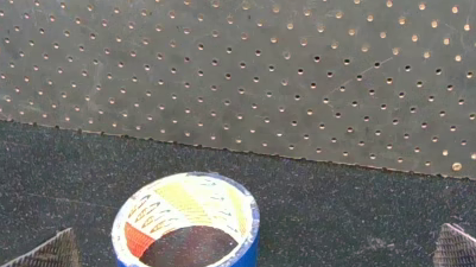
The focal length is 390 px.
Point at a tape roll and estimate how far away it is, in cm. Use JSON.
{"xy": [186, 221], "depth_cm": 29.9}
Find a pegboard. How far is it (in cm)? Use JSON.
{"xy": [398, 37], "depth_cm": 31.6}
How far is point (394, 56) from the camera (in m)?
0.324
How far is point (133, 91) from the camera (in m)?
0.379
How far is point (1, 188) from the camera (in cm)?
32.8
